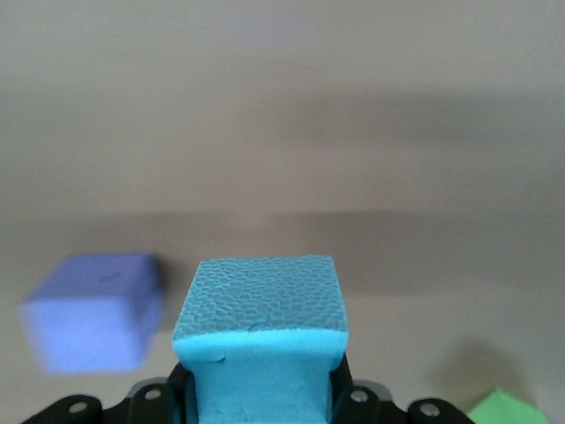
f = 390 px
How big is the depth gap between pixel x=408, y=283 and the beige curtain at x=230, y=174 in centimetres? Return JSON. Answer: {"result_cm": null}
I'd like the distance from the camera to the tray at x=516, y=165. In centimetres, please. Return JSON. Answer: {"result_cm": null}
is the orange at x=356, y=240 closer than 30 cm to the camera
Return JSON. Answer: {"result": null}
